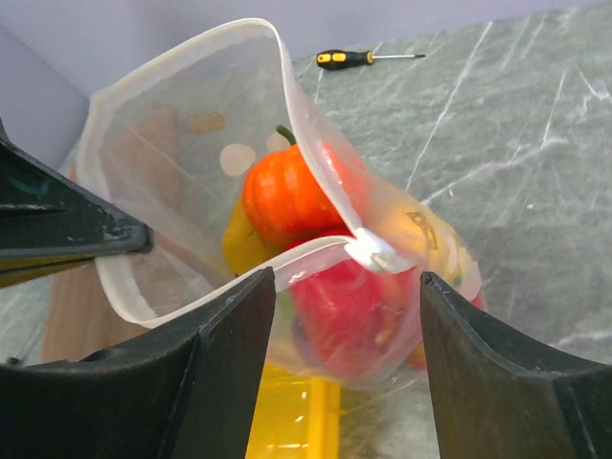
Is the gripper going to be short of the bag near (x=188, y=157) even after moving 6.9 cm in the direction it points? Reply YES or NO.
YES
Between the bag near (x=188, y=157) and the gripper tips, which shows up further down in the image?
the gripper tips
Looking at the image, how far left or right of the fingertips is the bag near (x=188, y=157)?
left by 10.7 cm
